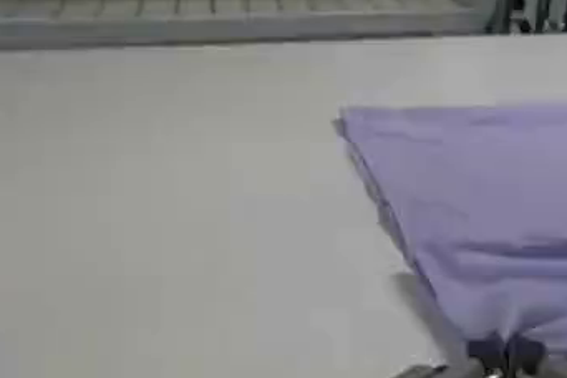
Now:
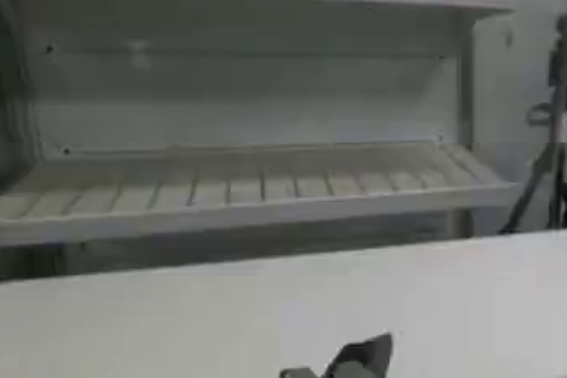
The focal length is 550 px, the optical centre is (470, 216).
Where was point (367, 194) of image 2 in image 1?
[320, 13]
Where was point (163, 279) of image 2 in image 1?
[108, 56]
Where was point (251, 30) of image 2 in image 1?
out of view
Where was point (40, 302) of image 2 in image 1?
out of view
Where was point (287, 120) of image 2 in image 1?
out of view
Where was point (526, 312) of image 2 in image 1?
[444, 90]
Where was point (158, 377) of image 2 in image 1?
[105, 118]
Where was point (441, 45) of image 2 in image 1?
out of view
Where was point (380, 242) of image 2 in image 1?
hidden
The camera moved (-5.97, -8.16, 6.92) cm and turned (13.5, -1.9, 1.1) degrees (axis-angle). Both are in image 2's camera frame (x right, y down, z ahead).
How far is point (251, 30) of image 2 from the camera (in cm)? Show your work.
Match in image 1: out of view, so can't triangulate
Estimated depth ≈ 115.3 cm
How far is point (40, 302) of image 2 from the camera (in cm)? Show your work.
Match in image 1: out of view, so can't triangulate
Estimated depth ≈ 47.4 cm
